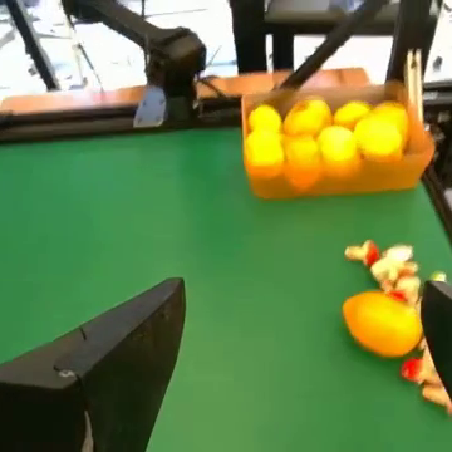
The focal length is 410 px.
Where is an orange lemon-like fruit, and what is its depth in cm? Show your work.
Location: (263, 155)
Edge pixels: (264, 131), (264, 177)
Apparent size = 177 - 131 = 46 px
True size ≈ 6.0 cm
Depth = focal length · true size / apparent size = 410 · 6.0 / 46 = 53.5 cm
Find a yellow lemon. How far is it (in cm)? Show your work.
Location: (335, 138)
Edge pixels: (332, 125), (346, 178)
Apparent size = √((346 - 332)² + (178 - 125)²) = 55 px
True size ≈ 7.5 cm
Depth = focal length · true size / apparent size = 410 · 7.5 / 55 = 55.9 cm
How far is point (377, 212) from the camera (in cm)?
54.5
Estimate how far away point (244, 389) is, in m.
0.401
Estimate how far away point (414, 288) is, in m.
0.446
